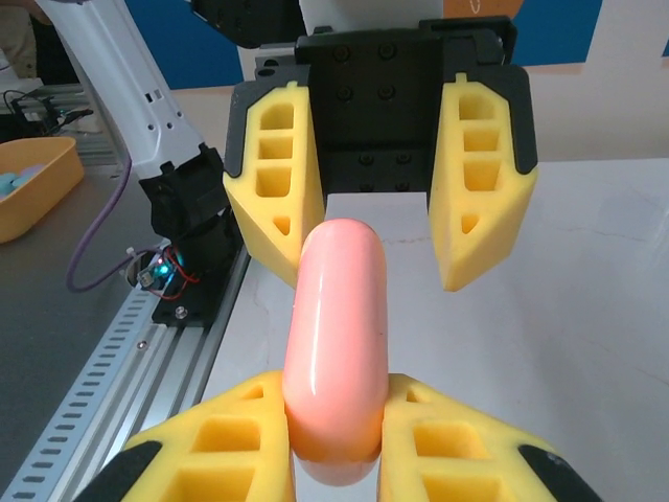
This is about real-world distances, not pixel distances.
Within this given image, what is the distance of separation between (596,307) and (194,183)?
0.43 meters

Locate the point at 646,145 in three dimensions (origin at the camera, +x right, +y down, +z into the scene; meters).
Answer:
(0.545, -0.179, 0.701)

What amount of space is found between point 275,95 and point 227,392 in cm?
9.5

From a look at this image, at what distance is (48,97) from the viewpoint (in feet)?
3.51

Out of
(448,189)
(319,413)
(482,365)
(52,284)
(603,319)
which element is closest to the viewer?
(319,413)

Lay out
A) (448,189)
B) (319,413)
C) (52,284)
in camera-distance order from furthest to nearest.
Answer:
1. (52,284)
2. (448,189)
3. (319,413)

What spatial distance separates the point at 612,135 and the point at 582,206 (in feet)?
0.79

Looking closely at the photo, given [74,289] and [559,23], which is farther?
[559,23]

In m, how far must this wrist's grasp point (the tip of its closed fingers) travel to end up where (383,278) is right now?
0.03

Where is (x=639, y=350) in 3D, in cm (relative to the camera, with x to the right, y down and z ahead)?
(28.3, 9.3, 37.2)

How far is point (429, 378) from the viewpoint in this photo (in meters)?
0.37

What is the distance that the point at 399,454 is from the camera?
0.06 metres

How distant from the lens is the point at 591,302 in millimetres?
420

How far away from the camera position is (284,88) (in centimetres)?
13.5

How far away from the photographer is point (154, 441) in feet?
0.21

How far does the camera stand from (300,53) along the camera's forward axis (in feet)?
0.48

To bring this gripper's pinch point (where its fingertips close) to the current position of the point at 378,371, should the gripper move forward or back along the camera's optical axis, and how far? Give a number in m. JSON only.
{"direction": "back", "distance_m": 0.018}

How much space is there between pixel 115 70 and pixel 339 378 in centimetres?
38.6

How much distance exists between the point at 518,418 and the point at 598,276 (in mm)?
212

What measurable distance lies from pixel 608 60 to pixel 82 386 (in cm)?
82.1

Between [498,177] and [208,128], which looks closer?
[498,177]

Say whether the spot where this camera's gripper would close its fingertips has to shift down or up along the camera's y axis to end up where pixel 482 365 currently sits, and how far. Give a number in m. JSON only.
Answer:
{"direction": "down", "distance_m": 0.073}

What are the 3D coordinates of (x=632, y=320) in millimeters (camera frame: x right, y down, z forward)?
(296, 70, 398)

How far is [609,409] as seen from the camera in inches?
13.11

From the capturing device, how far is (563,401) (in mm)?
342

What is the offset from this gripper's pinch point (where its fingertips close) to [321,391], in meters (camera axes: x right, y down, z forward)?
(-0.003, -0.010, -0.023)

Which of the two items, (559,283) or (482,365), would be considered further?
(559,283)
